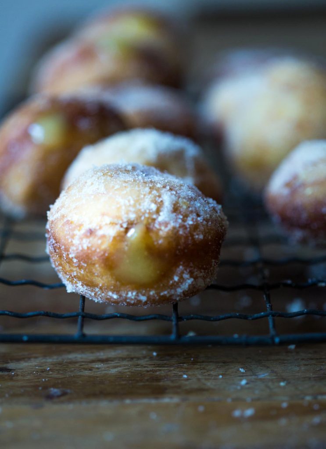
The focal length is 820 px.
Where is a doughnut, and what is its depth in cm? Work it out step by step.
Position in the image: (134, 236)
Opposite edges: (46, 228), (220, 243)
Size in the image = √((220 - 46)² + (243 - 228)²) = 175 px
Real size ≈ 5.9 cm
Distance from the camera = focal length · real size / size in the image = 820 · 5.9 / 175 = 27.6 cm
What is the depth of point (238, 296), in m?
0.33
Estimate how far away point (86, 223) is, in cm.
27.6
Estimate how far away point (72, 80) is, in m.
0.43
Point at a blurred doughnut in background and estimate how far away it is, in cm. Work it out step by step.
Position in the image: (114, 52)
Opposite edges: (36, 70), (181, 39)
Size in the image = √((181 - 36)² + (70 - 39)²) = 148 px
Real size ≈ 8.3 cm
Distance from the camera = focal length · real size / size in the image = 820 · 8.3 / 148 = 46.0 cm
